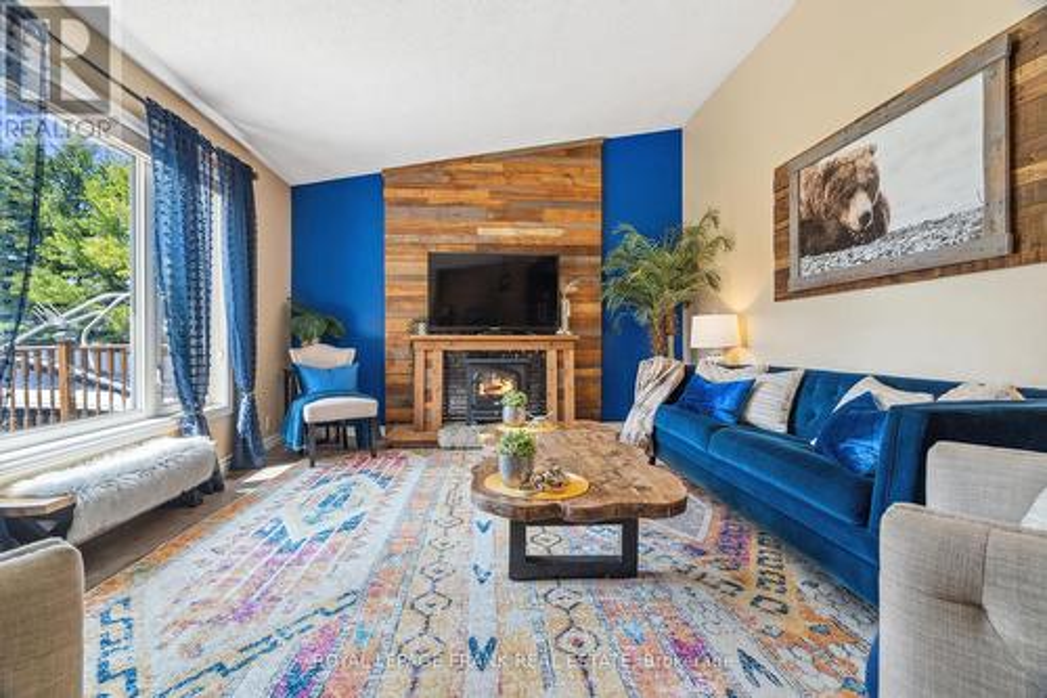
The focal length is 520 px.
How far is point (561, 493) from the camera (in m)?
1.97
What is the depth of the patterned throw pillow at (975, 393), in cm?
191.1
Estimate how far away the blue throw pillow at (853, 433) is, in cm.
205.3
